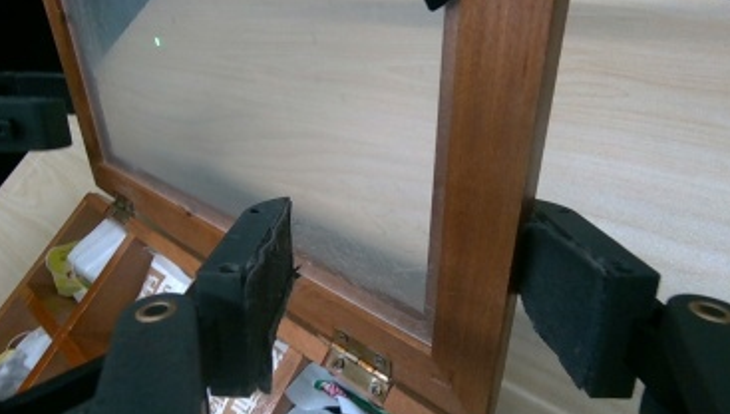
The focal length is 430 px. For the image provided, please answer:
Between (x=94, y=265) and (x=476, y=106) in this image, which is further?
(x=94, y=265)

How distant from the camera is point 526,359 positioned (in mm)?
169

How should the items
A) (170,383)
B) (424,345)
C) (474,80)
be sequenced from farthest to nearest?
1. (424,345)
2. (474,80)
3. (170,383)

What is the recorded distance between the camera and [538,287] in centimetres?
8.2

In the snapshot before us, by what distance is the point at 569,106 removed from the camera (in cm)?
21.0

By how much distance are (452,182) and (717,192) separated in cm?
14.6

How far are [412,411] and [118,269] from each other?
170 mm

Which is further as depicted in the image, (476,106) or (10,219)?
(10,219)

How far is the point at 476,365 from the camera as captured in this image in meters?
0.095

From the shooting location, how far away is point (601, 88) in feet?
0.679

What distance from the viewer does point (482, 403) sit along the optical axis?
0.324 feet

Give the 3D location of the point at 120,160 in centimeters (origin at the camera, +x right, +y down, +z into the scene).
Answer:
(-13.8, -2.6, 24.3)

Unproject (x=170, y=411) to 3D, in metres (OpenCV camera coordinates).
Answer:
(-0.021, 0.022, 0.048)

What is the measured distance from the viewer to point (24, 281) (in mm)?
248

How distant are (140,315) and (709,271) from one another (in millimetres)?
184

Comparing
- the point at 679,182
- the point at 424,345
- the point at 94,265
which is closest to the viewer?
the point at 424,345

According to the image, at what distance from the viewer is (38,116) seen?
187mm

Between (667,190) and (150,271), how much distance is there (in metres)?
0.245

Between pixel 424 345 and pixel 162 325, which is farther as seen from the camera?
pixel 424 345

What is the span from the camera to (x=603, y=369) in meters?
0.068

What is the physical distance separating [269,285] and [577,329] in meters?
0.053

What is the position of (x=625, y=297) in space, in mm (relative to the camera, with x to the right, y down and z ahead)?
(39, 14, 65)

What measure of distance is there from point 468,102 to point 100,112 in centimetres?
23.4
